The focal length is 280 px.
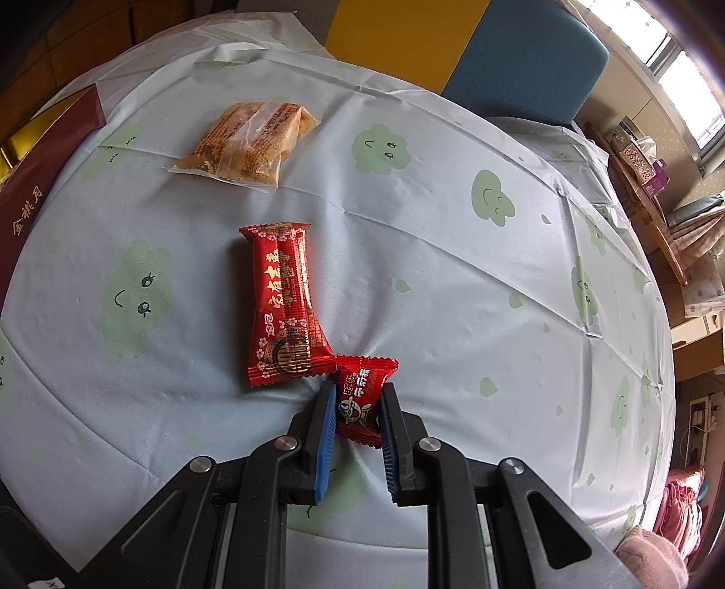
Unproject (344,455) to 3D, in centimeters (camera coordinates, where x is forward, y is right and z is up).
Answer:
(11.2, -0.5, -6.1)

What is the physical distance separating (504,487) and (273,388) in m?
0.096

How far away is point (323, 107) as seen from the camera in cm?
18.6

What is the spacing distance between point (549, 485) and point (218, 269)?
24.1cm

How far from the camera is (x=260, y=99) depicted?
0.574 ft

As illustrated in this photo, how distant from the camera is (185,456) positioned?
0.094 meters

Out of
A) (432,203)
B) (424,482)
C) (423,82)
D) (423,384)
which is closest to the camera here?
(424,482)

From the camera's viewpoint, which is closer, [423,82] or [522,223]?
[522,223]

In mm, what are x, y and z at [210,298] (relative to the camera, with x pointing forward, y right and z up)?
(120, -69, 9)

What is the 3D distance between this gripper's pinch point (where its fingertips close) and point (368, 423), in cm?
2.2

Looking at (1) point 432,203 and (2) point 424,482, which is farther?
(1) point 432,203

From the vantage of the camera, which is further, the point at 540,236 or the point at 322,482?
the point at 540,236

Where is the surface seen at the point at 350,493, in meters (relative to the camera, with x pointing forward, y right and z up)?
(0.106, -0.003, -0.079)

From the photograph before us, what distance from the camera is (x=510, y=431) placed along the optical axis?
0.440 feet

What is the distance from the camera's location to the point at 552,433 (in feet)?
0.460

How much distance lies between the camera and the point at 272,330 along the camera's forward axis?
0.109 meters

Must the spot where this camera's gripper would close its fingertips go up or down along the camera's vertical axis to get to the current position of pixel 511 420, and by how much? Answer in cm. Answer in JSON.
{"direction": "down", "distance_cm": 2.4}

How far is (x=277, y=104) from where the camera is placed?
0.142 m

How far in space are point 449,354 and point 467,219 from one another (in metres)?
0.101

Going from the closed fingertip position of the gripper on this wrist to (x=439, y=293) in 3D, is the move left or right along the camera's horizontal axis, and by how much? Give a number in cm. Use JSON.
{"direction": "right", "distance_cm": 4.6}

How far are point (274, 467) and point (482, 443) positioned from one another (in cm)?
11.3

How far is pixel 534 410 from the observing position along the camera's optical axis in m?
0.143

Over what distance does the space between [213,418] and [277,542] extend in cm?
7.4

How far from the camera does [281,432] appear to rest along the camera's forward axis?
0.358ft

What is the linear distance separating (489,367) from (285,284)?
11.8cm

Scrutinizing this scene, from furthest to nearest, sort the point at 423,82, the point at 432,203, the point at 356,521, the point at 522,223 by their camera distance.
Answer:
the point at 423,82, the point at 522,223, the point at 432,203, the point at 356,521

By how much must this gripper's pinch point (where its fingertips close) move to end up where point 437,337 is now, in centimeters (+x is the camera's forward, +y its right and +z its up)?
(1.3, 4.2, 2.5)
